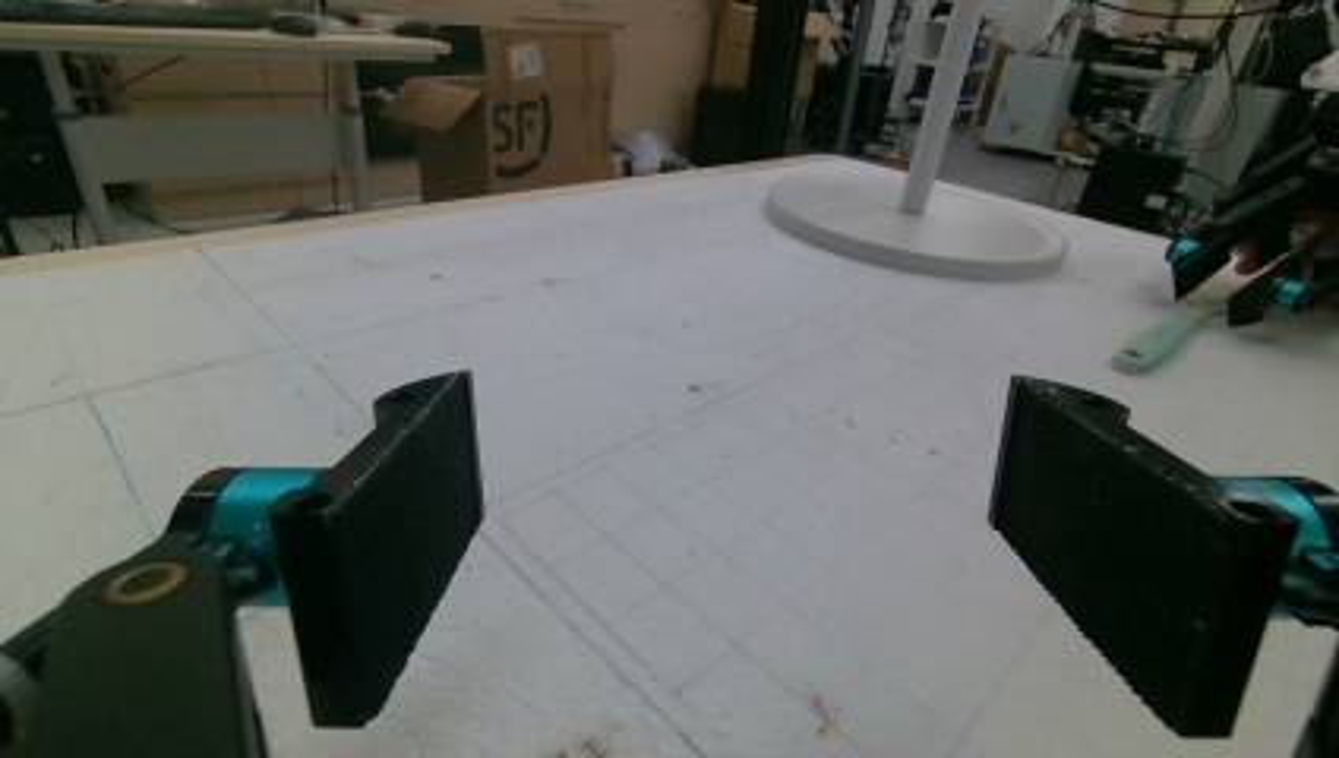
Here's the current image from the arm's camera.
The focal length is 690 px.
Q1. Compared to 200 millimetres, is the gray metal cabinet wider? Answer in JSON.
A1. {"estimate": true}

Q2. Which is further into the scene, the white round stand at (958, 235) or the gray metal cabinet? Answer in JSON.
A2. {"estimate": "gray metal cabinet"}

